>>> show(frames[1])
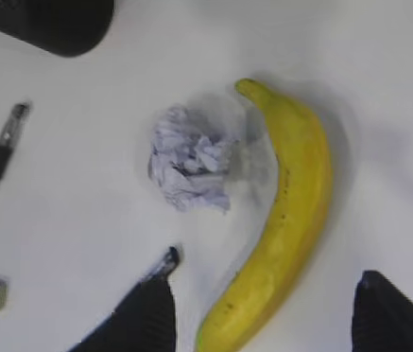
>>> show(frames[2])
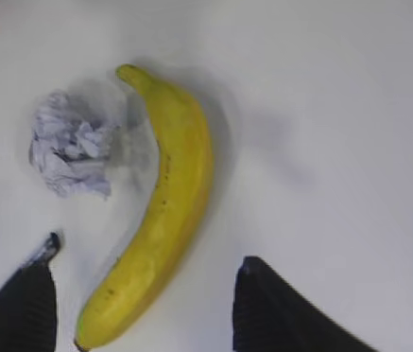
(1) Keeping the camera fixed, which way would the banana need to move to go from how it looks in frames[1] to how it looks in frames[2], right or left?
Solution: Left.
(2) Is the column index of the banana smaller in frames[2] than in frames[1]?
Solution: Yes.
